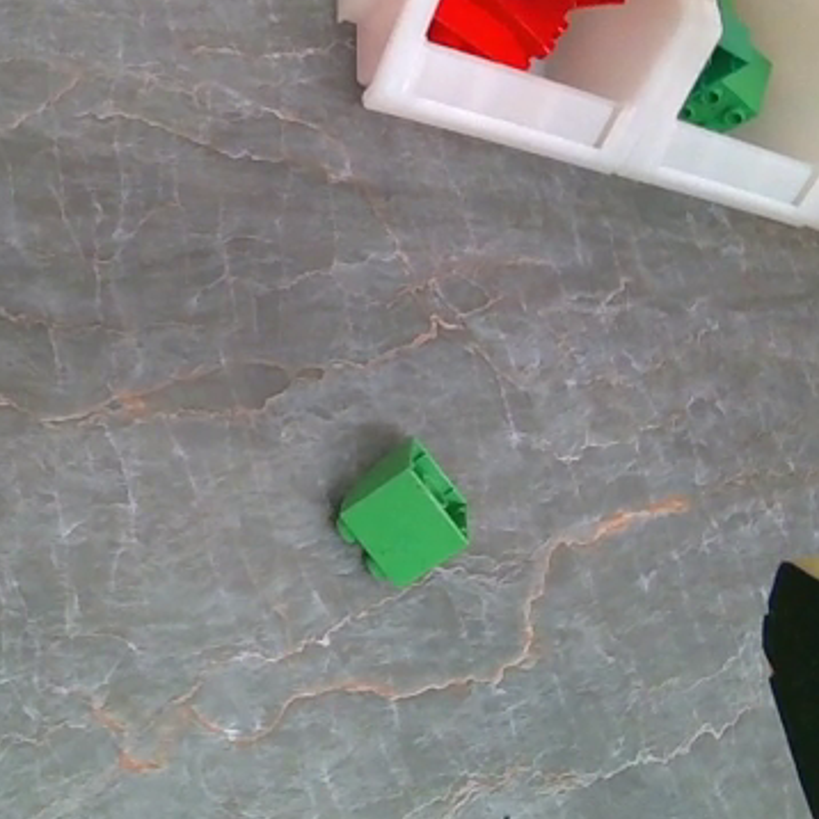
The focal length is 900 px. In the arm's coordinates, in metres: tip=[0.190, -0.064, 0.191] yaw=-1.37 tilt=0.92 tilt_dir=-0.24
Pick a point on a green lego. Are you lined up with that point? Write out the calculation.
Green lego: pixel (403, 513)
Spot straight below the gripper: (7, 611)
Error right in the image ≈ 0.115 m
Error up in the image ≈ 0.028 m
Image right, in the arm's axes = (cos(yaw), sin(yaw)) = (cos(-1.37), sin(-1.37)) = (0.199, -0.980)
Image up, in the arm's axes = (-sin(yaw), cos(yaw)) = (0.980, 0.199)
Move = error right * image right + error up * image up = 0.115 * (0.199, -0.980) + 0.028 * (0.980, 0.199) = (0.050, -0.107) m
Goal = tip + move = (0.190, -0.064) + (0.050, -0.107) = (0.240, -0.171) m
Distance to move = sqrt(0.050^2 + (-0.107)^2) = 0.118 m
Lined up (within 0.02 m)? 0.118 >= 0.02, so no
